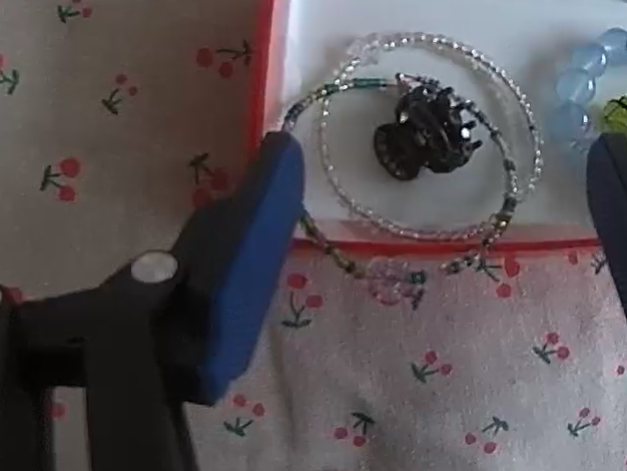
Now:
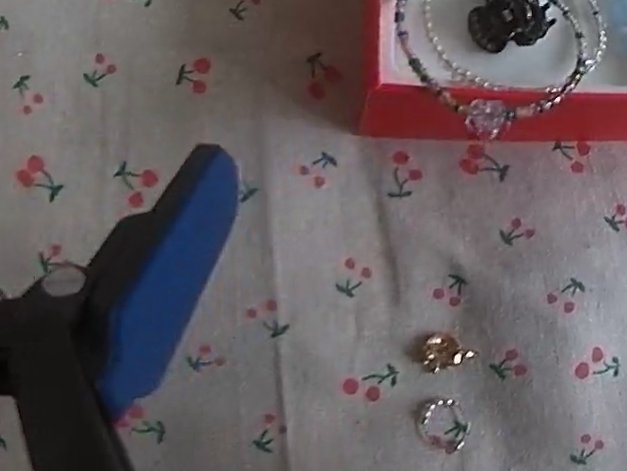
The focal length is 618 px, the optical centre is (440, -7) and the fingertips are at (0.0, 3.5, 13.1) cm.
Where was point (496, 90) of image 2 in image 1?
[402, 234]
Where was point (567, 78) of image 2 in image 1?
[491, 218]
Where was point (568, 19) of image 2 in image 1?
[496, 142]
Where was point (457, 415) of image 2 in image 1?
out of view
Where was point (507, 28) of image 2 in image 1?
[420, 155]
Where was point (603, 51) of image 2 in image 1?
[538, 177]
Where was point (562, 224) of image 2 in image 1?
[484, 358]
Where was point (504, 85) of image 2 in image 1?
[413, 228]
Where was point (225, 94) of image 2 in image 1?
[95, 204]
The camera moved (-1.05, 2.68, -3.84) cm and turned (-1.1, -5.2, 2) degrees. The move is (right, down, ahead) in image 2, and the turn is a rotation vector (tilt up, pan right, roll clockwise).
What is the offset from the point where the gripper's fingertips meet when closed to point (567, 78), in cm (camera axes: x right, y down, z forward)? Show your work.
Match in image 1: (491, 218)
Lens distortion: small
Without the rotation = (491, 218) rotated by (1.1, 5.2, -2) degrees = (555, 204)
Shift in y = 204 - 78 = 126 px
Pixels from centre = 204 - (-7) = 211 px
Depth = (focal length × move down - pixels from centre × move ahead) / shift = (618 × 2.68 - 211 × (-3.84)) / 126 = (1656.24 - (-810.24)) / 126 = 2466.48 / 126 = 19.6 cm
Right of the camera = (x - centre x) × depth / focal length = (567 - 440) × 19.6 / 618 = 4.0 cm
Down from the camera = (y - centre y) × depth / focal length = (78 - (-7)) × 19.6 / 618 = 2.7 cm
From the fingertips = (right, down, depth) - fingertips = (4.0, 2.7, 19.6) - (0.0, 3.5, 13.1) = (4.0, -0.8, 6.5) cm
Is that point where the fingertips would close? no
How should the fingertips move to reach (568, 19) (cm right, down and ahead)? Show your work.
Match in image 1: (496, 142)
Lens distortion: small
Without the rotation = (496, 142) rotated by (1.1, 5.2, -2) degrees = (558, 128)
Shift in y = 128 - 19 = 109 px
Pixels from centre = 128 - (-7) = 135 px
Depth = (focal length × move down - pixels from centre × move ahead) / shift = (618 × 2.68 - 135 × (-3.84)) / 109 = (1656.24 - (-518.4)) / 109 = 2174.64 / 109 = 20.0 cm
Right of the camera = (x - centre x) × depth / focal length = (568 - 440) × 20.0 / 618 = 4.1 cm
Down from the camera = (y - centre y) × depth / focal length = (19 - (-7)) × 20.0 / 618 = 0.8 cm
From the fingertips = (right, down, depth) - fingertips = (4.1, 0.8, 20.0) - (0.0, 3.5, 13.1) = (4.1, -2.7, 6.9) cm
Is that point where the fingertips would close? no
